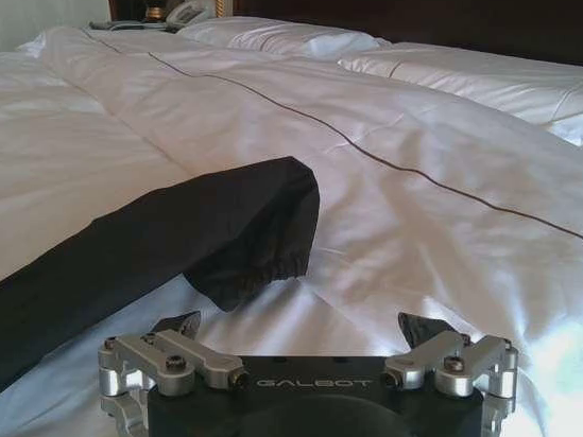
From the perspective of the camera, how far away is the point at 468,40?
129.1cm

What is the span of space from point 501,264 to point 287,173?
0.194 m

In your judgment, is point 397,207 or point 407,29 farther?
point 407,29

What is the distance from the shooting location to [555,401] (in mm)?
258

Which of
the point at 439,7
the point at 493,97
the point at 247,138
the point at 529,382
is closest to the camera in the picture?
the point at 529,382

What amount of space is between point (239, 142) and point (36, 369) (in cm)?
35.3

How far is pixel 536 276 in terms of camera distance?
330 millimetres

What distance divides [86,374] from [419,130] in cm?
49.6

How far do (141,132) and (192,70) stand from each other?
258 millimetres

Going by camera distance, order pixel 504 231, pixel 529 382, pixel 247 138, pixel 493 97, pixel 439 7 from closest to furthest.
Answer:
pixel 529 382 < pixel 504 231 < pixel 247 138 < pixel 493 97 < pixel 439 7

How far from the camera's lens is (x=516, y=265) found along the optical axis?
340 millimetres

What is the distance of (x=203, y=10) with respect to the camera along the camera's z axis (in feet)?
6.917

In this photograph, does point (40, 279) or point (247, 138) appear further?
point (247, 138)

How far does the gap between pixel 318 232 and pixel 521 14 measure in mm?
1126

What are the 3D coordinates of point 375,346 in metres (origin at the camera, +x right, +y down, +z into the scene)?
(0.061, 0.093, 0.301)

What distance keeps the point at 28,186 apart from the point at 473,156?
550 mm

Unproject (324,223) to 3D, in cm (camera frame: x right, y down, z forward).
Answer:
(3.3, 0.5, 42.7)

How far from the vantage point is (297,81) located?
0.759 metres

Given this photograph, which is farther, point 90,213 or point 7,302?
point 90,213

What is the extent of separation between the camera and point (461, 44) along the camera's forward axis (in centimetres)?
131.1

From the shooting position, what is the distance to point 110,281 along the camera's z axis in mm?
294

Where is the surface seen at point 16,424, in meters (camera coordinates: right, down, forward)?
(-0.171, 0.128, 0.249)

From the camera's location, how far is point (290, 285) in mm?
364
